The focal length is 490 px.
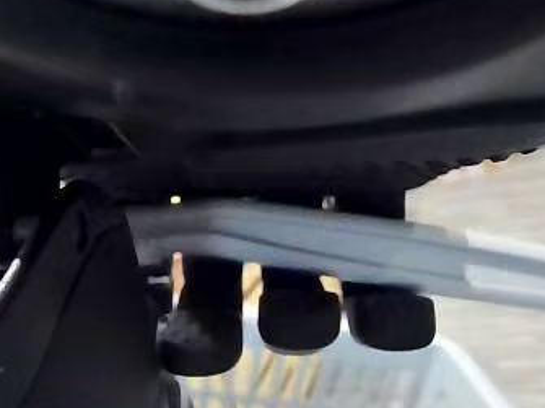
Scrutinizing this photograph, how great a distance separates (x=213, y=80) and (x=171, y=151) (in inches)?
0.65

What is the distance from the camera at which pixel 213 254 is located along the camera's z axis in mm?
93

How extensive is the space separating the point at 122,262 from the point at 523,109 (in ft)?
0.195

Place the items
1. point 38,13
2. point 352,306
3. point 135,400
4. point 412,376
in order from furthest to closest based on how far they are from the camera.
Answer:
point 412,376 > point 352,306 > point 135,400 > point 38,13

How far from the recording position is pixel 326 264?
9.2 centimetres

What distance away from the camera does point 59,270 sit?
0.206 feet

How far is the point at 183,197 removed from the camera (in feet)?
0.298

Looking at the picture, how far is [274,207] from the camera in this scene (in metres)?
0.091

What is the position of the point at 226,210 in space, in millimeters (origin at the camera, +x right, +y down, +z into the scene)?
(-8, 1, 89)

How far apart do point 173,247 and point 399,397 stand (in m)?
0.294

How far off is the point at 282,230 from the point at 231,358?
0.112 feet

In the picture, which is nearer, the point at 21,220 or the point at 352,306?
the point at 21,220

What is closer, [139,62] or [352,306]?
[139,62]

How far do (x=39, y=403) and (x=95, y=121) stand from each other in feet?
0.121

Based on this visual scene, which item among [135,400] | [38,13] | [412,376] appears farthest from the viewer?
[412,376]

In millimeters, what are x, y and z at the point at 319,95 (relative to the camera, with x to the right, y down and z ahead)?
(5, -12, 56)

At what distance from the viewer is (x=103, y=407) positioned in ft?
0.228

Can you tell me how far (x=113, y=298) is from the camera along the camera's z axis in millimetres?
74

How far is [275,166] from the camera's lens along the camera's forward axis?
72mm

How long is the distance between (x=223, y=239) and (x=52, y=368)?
0.130ft

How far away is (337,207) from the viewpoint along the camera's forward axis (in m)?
0.096

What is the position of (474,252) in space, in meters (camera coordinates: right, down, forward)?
(0.035, 0.009, 0.092)
